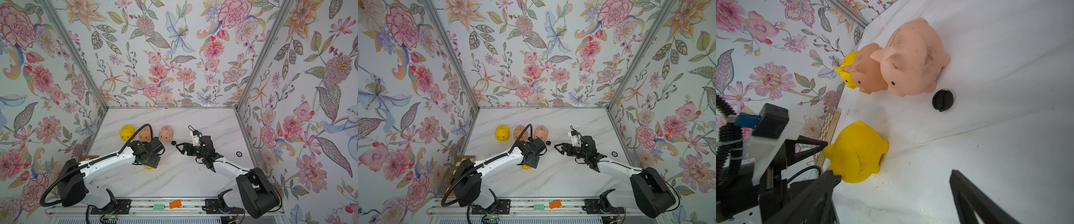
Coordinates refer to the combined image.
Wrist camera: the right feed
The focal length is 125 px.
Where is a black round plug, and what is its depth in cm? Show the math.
Location: (942, 99)
Endpoints: (943, 89), (943, 111)
Apparent size = 111 − 89 = 22 px
Actual size ≈ 3.6 cm
Distance = focal length × actual size / apparent size = 125 × 3.6 / 22 = 20.5 cm
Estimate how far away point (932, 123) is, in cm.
21.7
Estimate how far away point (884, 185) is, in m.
0.260
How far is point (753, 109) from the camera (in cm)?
53.4
